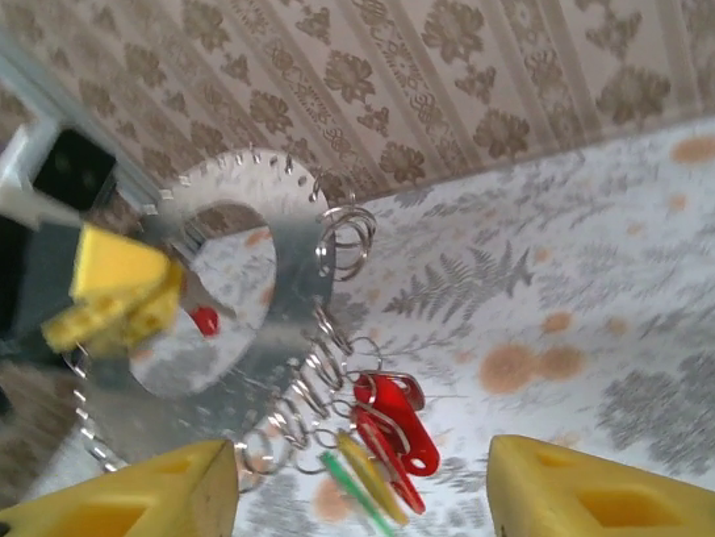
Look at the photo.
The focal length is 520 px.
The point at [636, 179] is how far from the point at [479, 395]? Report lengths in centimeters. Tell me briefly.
Looks like 25 cm.

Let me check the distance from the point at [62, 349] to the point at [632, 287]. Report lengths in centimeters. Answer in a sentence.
I'd say 39 cm.

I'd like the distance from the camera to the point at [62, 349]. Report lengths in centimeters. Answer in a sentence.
It's about 24 cm away.

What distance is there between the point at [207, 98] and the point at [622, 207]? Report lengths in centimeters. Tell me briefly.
About 56 cm.

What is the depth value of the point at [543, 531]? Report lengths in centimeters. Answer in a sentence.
It's 7 cm away.

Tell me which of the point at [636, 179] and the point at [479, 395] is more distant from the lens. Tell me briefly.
The point at [636, 179], by depth.

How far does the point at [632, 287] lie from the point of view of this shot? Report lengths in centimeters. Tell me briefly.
Roughly 40 cm.

